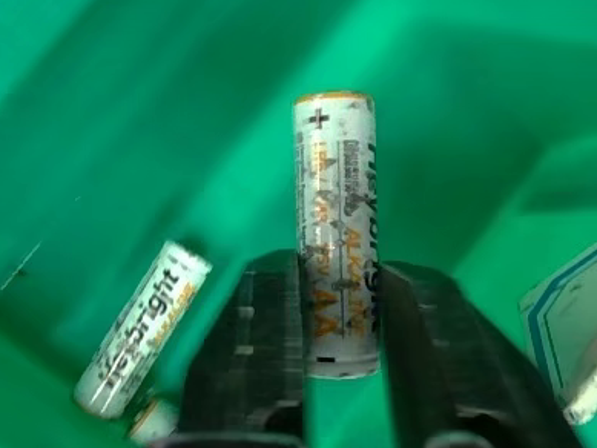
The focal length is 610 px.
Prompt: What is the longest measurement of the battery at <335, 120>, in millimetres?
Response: Estimated 53 mm.

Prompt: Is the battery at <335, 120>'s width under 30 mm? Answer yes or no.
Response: yes

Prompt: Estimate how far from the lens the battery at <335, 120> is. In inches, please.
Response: It's 4.4 in away.

